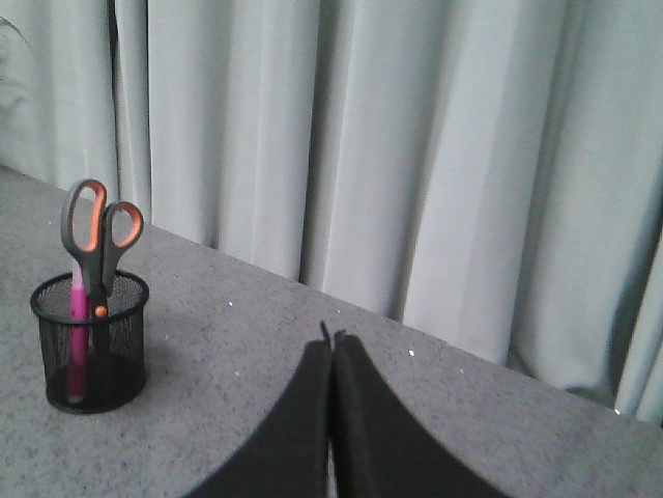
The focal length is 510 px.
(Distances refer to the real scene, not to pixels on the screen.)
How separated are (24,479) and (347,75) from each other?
49.8 cm

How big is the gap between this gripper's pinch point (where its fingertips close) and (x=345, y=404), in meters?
0.031

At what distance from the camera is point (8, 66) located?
839 mm

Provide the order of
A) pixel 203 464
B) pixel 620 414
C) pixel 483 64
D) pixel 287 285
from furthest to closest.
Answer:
pixel 287 285, pixel 620 414, pixel 483 64, pixel 203 464

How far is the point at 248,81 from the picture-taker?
0.683 m

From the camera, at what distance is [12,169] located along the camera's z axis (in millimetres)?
935

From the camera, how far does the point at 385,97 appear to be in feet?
1.874

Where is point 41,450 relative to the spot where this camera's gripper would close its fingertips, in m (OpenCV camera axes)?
(-0.228, 0.132, 0.278)

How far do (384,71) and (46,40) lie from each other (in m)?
0.573

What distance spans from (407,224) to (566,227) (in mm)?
176

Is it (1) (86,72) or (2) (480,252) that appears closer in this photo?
(2) (480,252)

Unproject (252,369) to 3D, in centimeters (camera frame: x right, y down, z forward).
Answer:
(-8.5, 13.5, 52.1)

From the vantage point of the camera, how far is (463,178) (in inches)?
21.27

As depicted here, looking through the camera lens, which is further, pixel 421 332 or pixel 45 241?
pixel 45 241

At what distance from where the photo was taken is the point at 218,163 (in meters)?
0.735

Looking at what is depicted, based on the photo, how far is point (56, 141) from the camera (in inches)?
33.96

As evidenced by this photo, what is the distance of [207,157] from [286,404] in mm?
675

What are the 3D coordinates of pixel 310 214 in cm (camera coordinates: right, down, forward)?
(-3.4, -3.2, 68.3)

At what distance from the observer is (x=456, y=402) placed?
0.520m

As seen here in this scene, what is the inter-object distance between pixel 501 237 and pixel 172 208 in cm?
47.9

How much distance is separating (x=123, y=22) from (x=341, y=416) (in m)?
0.742

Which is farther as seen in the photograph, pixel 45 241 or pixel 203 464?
pixel 45 241

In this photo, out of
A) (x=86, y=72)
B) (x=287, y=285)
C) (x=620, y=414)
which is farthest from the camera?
(x=86, y=72)

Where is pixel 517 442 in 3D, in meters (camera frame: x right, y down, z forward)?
(0.171, 0.191, 0.480)

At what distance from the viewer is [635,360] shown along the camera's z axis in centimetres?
52.7

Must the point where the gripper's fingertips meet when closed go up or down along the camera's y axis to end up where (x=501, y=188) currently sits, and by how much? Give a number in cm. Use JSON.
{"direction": "up", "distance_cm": 8.3}

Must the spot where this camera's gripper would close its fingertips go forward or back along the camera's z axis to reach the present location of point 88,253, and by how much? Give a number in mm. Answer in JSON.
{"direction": "forward", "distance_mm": 318}
